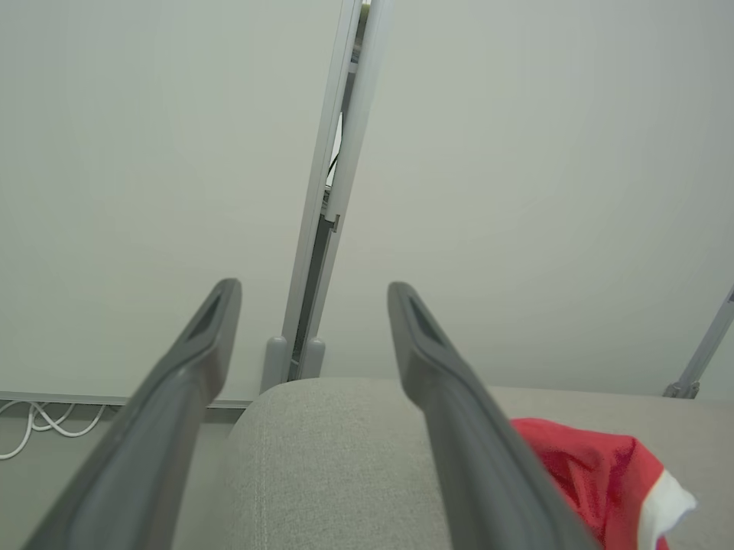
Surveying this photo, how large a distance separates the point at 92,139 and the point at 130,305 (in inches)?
11.21

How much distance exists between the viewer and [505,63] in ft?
2.172

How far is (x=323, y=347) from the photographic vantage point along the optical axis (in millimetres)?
770

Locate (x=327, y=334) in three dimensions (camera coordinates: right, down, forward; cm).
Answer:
(-8.4, 12.2, 77.1)

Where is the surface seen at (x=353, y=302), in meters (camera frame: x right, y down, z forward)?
(-0.030, 0.056, 0.758)

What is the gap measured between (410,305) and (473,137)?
0.677m

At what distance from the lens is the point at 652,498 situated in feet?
0.696

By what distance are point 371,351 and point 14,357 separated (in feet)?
2.239

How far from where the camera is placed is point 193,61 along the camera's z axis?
52.0 cm

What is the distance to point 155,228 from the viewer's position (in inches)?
23.12

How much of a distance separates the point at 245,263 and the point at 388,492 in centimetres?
46.5

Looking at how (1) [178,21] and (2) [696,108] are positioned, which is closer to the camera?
(1) [178,21]

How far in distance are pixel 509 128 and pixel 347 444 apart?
0.620 m

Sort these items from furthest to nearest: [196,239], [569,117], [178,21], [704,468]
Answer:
[569,117] > [196,239] > [178,21] > [704,468]

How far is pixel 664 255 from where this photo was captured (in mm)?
949

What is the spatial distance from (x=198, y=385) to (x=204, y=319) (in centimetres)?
1.7

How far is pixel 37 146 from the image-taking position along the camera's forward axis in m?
0.491

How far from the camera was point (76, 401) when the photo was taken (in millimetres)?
651

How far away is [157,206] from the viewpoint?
577 mm

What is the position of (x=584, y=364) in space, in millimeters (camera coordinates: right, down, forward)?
(551, 230, 1021)

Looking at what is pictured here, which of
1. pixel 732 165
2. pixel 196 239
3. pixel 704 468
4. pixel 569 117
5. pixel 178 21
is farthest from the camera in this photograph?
pixel 732 165

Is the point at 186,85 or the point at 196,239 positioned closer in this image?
the point at 186,85

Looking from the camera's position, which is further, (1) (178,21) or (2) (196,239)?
(2) (196,239)
